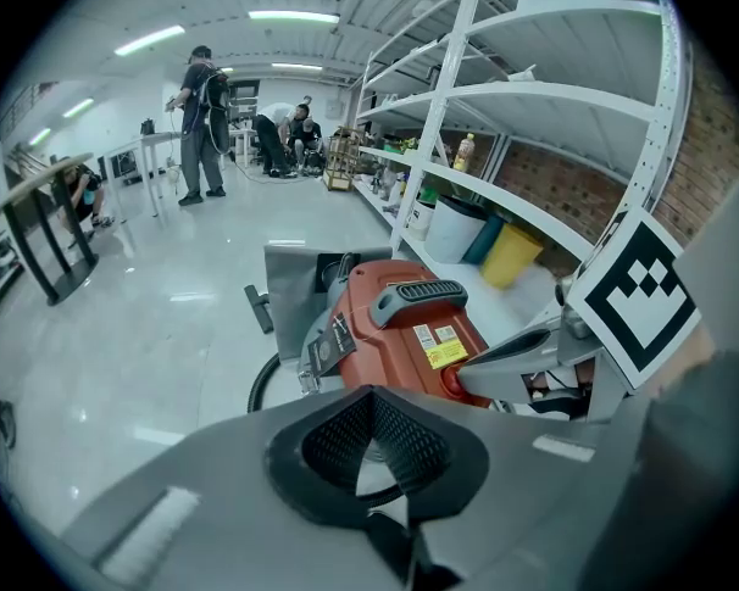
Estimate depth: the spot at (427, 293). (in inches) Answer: About 8.1 inches
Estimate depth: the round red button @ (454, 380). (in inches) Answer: About 6.4 inches
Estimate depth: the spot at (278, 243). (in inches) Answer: About 41.1 inches
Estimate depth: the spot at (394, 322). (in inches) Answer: About 7.9 inches
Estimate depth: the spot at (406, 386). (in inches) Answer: About 6.5 inches
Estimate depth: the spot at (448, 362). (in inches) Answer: About 7.5 inches
